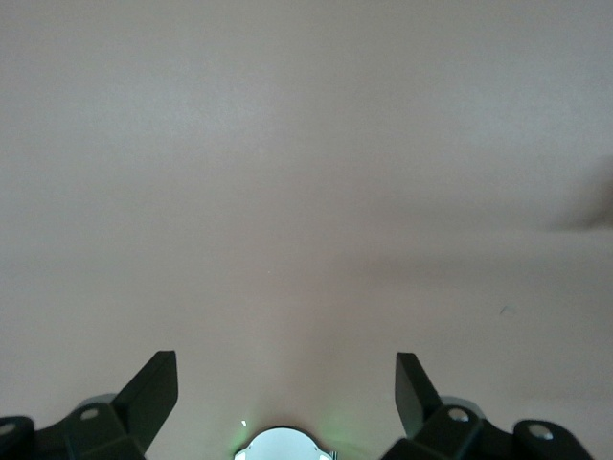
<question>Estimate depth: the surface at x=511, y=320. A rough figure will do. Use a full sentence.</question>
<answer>The distance between the lens and the surface at x=511, y=320 is 65 centimeters.</answer>
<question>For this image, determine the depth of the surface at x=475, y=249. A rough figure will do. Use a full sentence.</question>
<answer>The z-distance from the camera to the surface at x=475, y=249 is 62 centimeters.</answer>
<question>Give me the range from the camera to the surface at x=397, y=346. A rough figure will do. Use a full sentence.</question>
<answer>The surface at x=397, y=346 appears at a camera distance of 66 centimeters.</answer>
